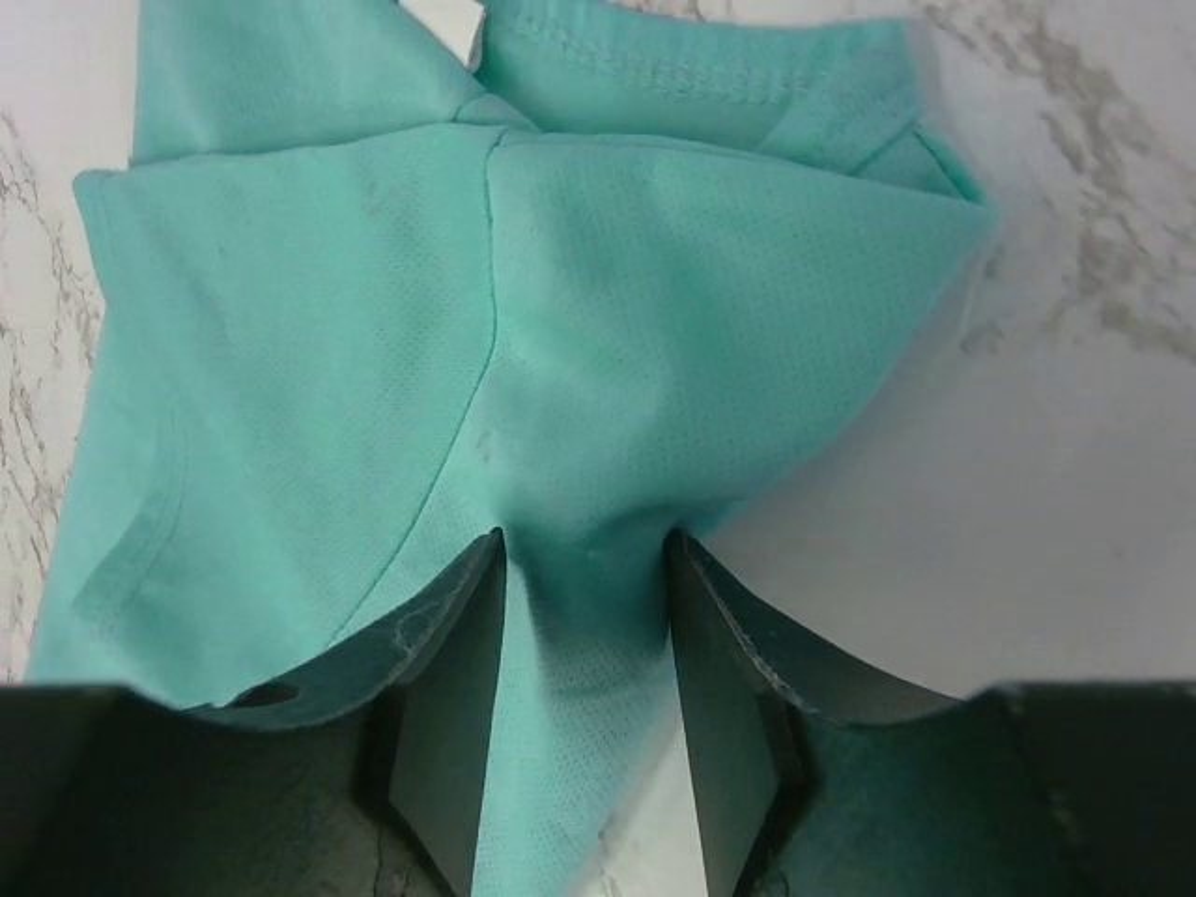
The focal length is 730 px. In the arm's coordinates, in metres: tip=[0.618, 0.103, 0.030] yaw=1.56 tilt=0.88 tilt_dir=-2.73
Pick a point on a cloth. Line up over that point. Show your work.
Cloth: pixel (563, 294)
Going straight down, the gripper lands at: (585, 552)
Offset right in the picture ≈ -0.002 m
Offset up in the picture ≈ 0.051 m
Picture right, in the arm's axes = (cos(yaw), sin(yaw)) = (cos(1.56), sin(1.56)) = (0.011, 1.000)
Picture up, in the arm's axes = (-sin(yaw), cos(yaw)) = (-1.000, 0.011)
Move = offset right · picture right + offset up · picture up = -0.002 · (0.011, 1.000) + 0.051 · (-1.000, 0.011) = (-0.051, -0.001) m
Goal = tip + move = (0.618, 0.103) + (-0.051, -0.001) = (0.567, 0.102) m
Distance to move = √((-0.051)² + (-0.001)²) = 0.051 m
Already lined up (within 0.02 m)? 0.051 ≥ 0.02, so no
